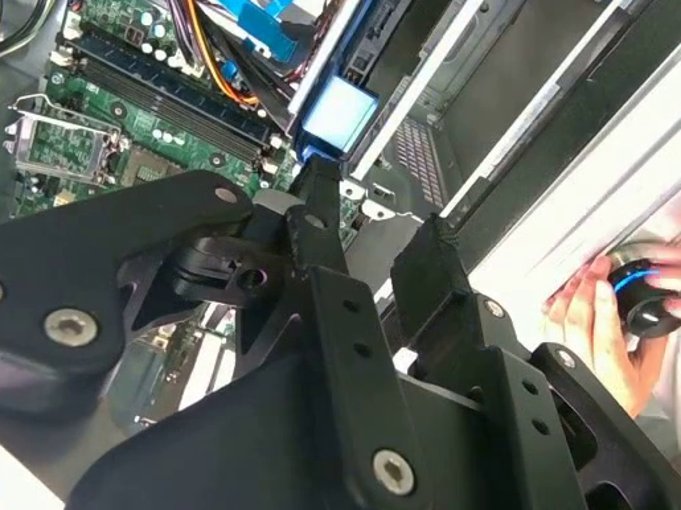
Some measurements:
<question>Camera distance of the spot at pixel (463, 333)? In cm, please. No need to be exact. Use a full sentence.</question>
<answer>The spot at pixel (463, 333) has a depth from the camera of 12 cm.</answer>
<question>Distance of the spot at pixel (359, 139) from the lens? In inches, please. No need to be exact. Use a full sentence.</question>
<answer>In this image, the depth of the spot at pixel (359, 139) is roughly 9 in.</answer>
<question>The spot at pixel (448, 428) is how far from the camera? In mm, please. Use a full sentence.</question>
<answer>The spot at pixel (448, 428) lies at roughly 83 mm from the camera.</answer>
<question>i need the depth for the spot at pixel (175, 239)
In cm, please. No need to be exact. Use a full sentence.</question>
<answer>From the lens, the spot at pixel (175, 239) is about 9 cm away.</answer>
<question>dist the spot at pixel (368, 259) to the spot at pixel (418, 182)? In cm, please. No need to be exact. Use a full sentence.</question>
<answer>The estimated distance from the spot at pixel (418, 182) to the spot at pixel (368, 259) is 10 cm.</answer>
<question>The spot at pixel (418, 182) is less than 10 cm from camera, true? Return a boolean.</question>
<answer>False</answer>
